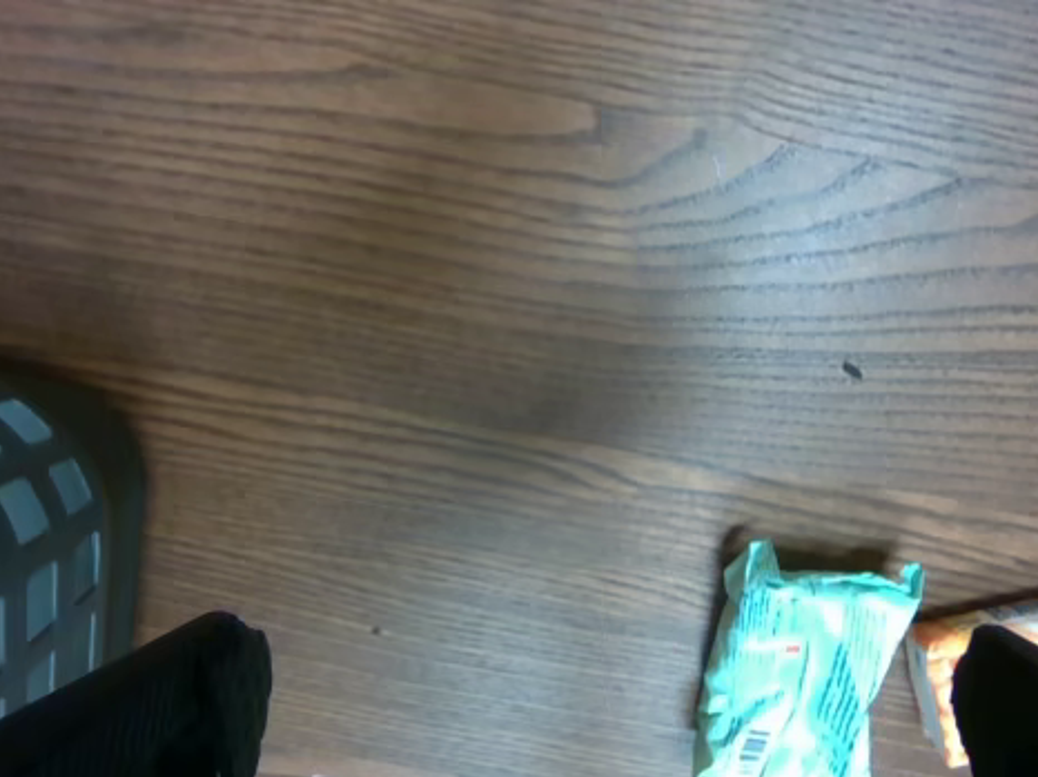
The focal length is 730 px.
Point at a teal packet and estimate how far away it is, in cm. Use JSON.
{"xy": [811, 631], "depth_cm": 27.0}
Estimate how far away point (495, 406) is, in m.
0.278
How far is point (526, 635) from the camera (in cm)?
30.2
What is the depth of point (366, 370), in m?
0.275
